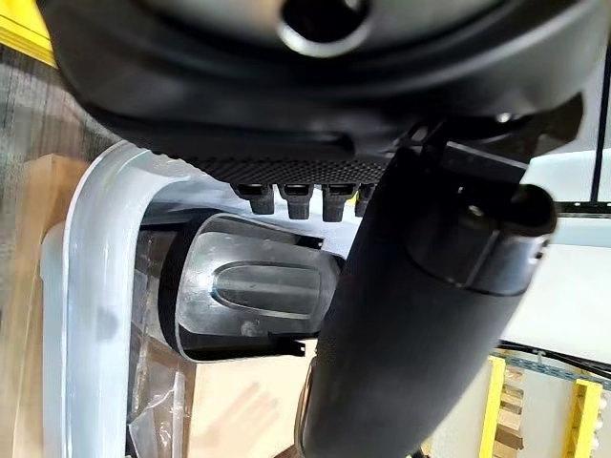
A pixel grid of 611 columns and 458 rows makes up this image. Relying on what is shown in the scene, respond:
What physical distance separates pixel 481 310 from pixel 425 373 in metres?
0.02

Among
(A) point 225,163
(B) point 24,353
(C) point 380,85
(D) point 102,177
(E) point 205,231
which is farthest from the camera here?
(B) point 24,353

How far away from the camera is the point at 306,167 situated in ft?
0.28

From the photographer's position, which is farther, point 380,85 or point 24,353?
point 24,353

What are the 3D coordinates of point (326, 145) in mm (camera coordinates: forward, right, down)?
(63, 2, -21)

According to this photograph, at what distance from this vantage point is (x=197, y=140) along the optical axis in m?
0.07

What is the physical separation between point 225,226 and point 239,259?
3.7cm

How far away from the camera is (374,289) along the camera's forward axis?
0.07 meters

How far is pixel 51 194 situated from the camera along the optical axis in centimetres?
43.1

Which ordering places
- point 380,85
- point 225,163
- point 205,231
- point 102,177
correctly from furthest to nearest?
point 205,231
point 102,177
point 225,163
point 380,85

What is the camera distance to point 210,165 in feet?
0.27

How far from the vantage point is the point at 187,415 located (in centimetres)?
31.9

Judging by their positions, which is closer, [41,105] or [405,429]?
[405,429]

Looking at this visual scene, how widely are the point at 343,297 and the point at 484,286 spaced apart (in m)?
0.04

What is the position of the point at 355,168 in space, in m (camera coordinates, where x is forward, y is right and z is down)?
(0.085, 0.011, -0.021)

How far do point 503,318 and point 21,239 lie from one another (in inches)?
24.84

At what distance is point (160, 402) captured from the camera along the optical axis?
0.34m

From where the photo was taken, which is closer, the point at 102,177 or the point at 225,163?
the point at 225,163

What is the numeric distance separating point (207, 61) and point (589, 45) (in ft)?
0.19

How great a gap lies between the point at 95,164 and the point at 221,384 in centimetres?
25.7

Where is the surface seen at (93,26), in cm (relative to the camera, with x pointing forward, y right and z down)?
(4.4, -3.4, -3.3)

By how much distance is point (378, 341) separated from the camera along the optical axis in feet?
0.26

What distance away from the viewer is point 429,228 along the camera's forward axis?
0.06 m
